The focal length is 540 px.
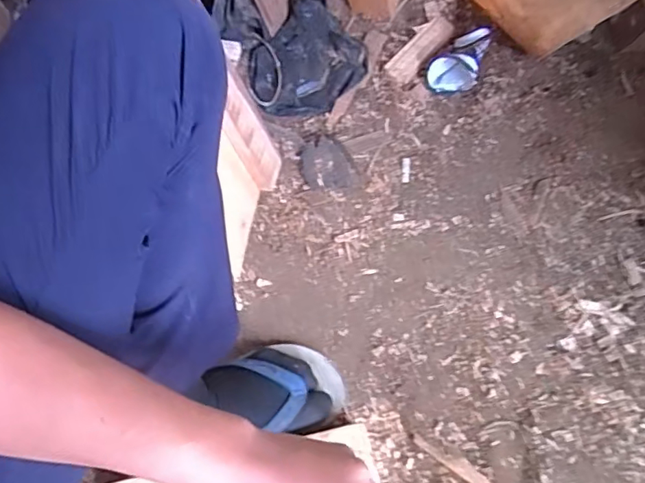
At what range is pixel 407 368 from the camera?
62.4 centimetres

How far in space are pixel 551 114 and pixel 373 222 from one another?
0.298 meters

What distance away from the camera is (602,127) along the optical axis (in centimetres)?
72.8

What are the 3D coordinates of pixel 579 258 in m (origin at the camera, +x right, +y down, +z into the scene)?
(0.325, 0.022, 0.676)

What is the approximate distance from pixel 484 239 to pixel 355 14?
1.218 ft

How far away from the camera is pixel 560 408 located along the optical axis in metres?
0.616

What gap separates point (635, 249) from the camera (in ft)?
2.232

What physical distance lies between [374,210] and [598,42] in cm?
42.5

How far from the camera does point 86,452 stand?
0.969ft

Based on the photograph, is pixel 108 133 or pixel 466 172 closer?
pixel 108 133

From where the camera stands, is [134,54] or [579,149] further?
[579,149]

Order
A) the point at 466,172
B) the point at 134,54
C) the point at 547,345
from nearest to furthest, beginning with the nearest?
the point at 134,54 → the point at 547,345 → the point at 466,172

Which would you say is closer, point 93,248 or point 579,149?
point 93,248

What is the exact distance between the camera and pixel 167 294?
0.409m

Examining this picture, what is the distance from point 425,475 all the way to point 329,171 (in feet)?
1.243

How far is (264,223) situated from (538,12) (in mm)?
420

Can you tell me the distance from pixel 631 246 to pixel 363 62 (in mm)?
424

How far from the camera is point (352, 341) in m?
0.636

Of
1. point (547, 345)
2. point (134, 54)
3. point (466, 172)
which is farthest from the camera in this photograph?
point (466, 172)

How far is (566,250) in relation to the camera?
2.224 feet

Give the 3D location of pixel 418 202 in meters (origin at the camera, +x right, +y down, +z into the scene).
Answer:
(0.124, -0.050, 0.690)

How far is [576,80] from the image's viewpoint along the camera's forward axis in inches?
29.76

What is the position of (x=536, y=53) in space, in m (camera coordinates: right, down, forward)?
(0.277, -0.243, 0.691)
